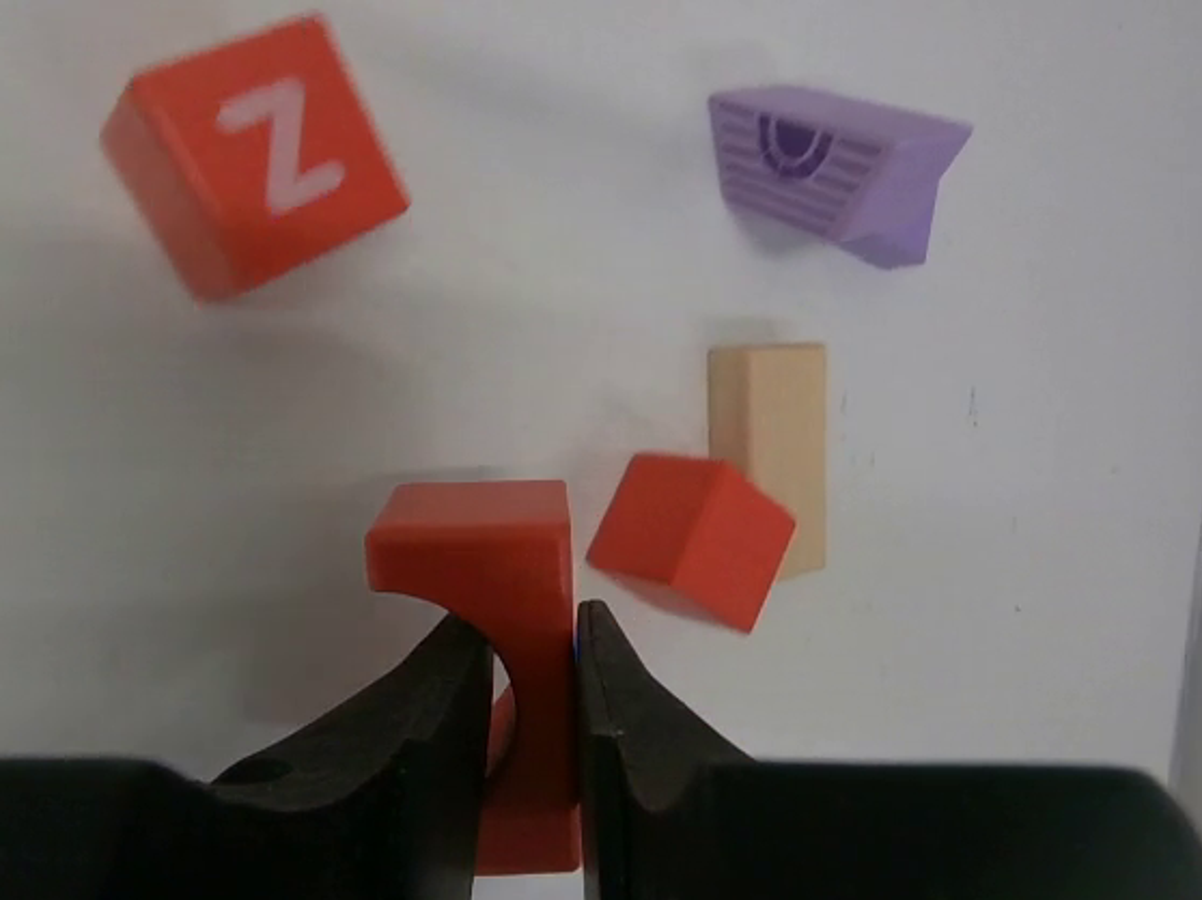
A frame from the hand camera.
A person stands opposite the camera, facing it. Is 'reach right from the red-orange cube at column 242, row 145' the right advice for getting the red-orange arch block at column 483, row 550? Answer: no
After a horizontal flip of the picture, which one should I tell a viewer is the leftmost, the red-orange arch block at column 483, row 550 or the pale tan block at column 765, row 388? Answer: the pale tan block
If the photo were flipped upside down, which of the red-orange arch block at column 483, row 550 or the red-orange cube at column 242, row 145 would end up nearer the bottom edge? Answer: the red-orange cube
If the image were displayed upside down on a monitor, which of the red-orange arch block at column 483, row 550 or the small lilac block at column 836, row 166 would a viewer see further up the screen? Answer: the red-orange arch block
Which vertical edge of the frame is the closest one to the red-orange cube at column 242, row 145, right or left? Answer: left
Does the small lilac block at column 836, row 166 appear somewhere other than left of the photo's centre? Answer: yes
